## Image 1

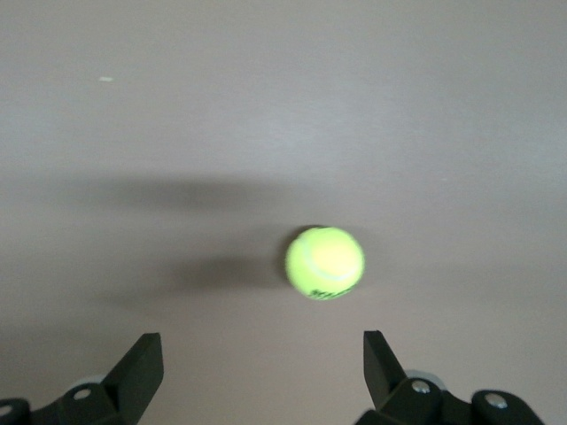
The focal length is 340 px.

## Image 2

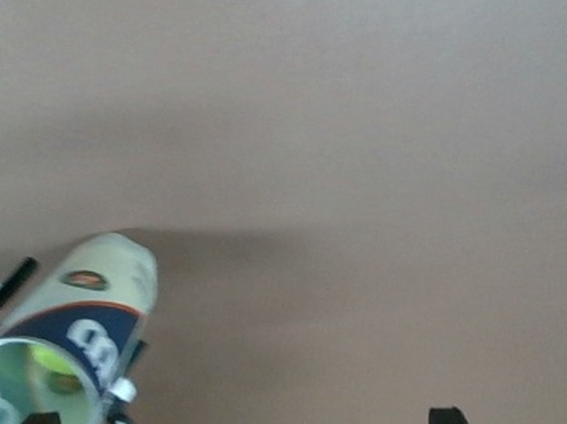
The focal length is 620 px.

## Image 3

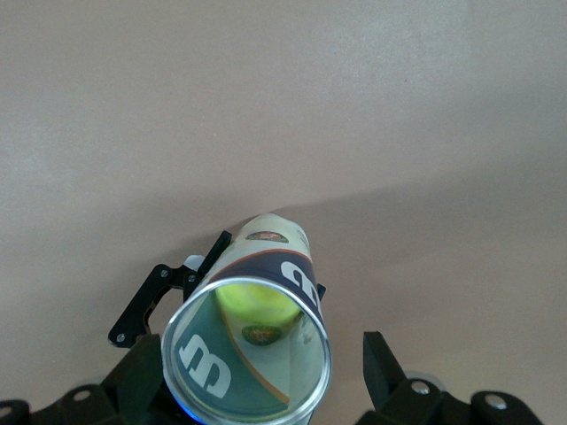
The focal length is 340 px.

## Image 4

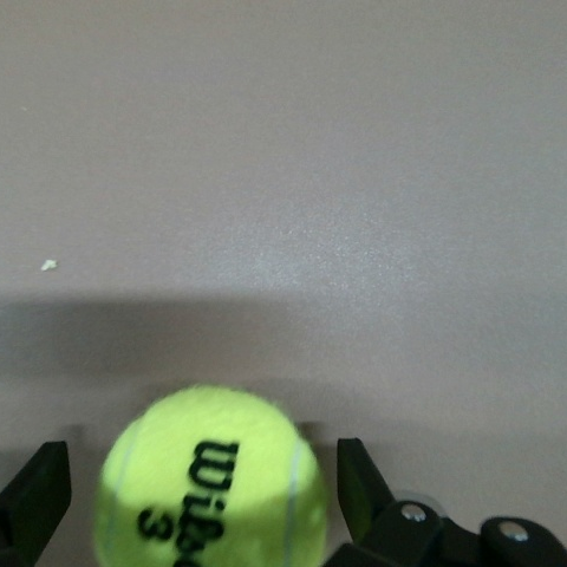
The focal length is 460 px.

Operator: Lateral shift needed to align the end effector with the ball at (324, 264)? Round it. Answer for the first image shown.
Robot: right: 0.05 meters
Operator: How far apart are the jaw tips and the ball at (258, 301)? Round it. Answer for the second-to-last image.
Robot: roughly 0.06 meters
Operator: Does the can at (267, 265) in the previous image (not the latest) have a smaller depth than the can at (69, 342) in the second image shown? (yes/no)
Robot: yes
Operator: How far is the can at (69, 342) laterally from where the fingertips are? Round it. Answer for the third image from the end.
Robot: left: 0.10 meters
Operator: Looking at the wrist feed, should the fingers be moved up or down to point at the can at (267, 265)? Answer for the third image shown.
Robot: up
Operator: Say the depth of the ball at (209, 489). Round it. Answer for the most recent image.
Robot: roughly 0.12 meters
